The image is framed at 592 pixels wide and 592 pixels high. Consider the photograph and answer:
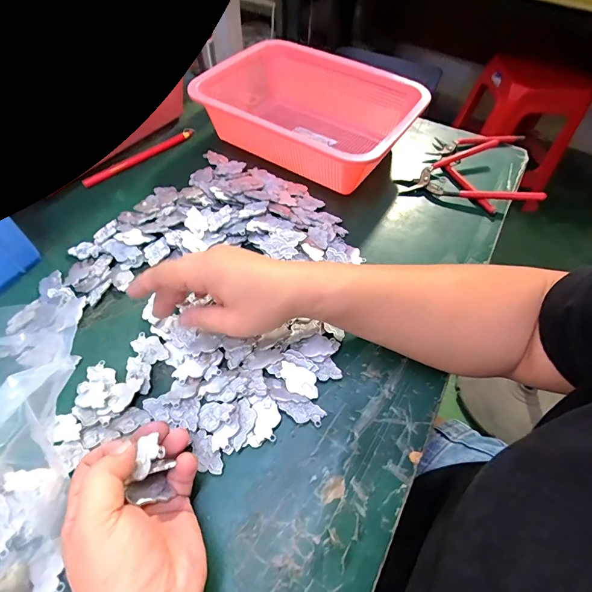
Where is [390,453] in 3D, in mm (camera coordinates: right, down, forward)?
(73, 122, 270)

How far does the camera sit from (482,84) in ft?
4.000

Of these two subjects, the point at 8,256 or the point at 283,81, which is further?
the point at 283,81

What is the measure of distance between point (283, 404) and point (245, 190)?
0.243 metres

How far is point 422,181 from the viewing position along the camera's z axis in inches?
16.87

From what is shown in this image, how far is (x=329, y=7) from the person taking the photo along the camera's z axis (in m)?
1.475

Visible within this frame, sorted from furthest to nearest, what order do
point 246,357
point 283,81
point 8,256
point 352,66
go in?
point 283,81 → point 352,66 → point 8,256 → point 246,357

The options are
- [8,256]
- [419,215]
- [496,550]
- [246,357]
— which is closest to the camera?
[496,550]

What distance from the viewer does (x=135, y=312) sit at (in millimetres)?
333

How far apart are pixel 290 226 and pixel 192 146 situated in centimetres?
21.3

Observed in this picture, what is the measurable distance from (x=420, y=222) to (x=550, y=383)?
0.212 m

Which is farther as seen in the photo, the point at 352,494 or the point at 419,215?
the point at 419,215

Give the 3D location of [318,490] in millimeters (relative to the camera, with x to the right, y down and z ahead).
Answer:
(16, 142, 254)

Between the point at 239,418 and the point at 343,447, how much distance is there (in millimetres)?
85

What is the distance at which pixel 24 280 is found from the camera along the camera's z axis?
35.4cm

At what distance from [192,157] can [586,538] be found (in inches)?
19.77

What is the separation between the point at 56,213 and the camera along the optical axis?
41.6cm

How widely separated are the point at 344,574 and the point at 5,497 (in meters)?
0.233

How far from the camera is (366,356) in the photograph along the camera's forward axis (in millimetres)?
313

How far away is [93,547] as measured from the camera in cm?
16.9

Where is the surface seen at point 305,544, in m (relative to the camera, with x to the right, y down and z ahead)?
(0.007, 0.168, 0.235)

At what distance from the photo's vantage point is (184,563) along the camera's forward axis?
191 mm
